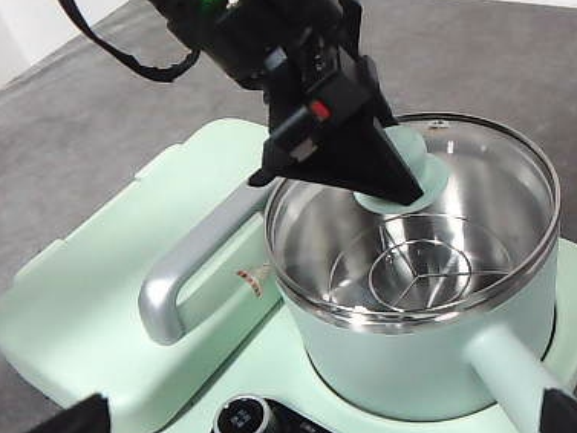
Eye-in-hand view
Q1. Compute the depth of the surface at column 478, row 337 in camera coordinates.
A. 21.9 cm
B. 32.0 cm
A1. B. 32.0 cm

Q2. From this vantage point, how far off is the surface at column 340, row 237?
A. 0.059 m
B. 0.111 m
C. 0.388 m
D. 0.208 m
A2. C. 0.388 m

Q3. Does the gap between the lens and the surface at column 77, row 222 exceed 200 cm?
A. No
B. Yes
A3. A. No

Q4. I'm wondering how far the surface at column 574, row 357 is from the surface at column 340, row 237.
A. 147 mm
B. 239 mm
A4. A. 147 mm

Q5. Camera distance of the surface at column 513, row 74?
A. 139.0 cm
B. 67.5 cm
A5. B. 67.5 cm

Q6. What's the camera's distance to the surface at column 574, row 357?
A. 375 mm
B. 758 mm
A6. A. 375 mm

